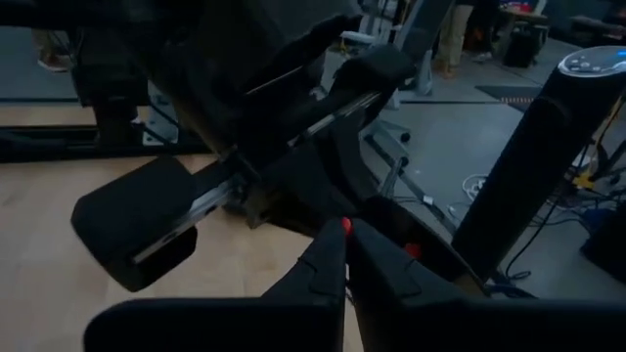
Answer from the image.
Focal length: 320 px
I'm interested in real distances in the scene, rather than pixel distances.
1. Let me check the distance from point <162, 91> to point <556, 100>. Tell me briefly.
Roughly 0.77 meters in a straight line.
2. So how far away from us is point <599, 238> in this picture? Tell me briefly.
I'd estimate 1.56 meters.
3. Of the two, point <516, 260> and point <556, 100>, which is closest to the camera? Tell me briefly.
Closer: point <556, 100>
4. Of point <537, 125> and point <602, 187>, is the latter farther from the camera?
yes
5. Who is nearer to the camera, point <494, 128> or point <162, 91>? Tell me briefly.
I'd say point <162, 91>.
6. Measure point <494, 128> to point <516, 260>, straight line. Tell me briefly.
I'd say 1.78 meters.
